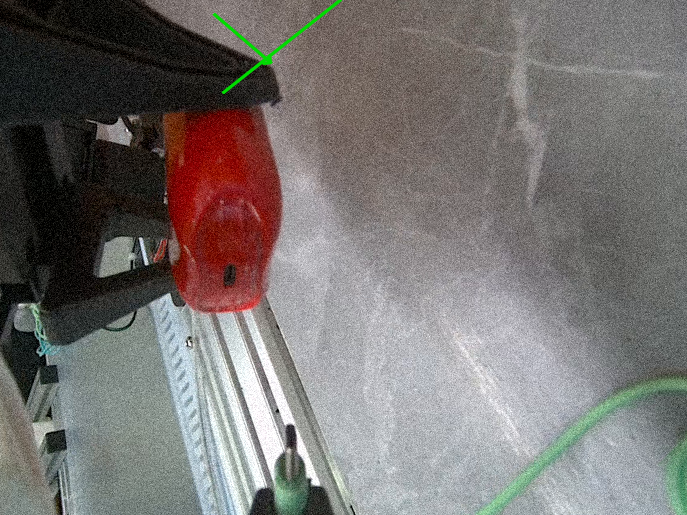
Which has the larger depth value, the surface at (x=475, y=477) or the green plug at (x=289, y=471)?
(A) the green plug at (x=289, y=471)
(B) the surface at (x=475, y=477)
(B) the surface at (x=475, y=477)
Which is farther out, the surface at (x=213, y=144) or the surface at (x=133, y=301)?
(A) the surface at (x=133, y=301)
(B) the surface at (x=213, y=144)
(A) the surface at (x=133, y=301)
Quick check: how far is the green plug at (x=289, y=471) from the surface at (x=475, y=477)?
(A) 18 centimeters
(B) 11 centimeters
(B) 11 centimeters
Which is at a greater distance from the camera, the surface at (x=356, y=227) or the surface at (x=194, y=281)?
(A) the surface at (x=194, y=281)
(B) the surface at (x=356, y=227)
(B) the surface at (x=356, y=227)
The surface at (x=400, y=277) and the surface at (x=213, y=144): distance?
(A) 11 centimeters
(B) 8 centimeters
(A) 11 centimeters
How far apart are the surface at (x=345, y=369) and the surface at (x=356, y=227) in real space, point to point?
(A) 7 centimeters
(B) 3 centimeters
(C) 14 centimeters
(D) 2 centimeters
(A) 7 centimeters
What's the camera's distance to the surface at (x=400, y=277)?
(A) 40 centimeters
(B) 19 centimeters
(B) 19 centimeters
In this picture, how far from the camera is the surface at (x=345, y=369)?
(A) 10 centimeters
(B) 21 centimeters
(B) 21 centimeters
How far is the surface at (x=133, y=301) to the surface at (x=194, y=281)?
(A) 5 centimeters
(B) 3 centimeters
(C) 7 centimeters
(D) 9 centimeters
(A) 5 centimeters
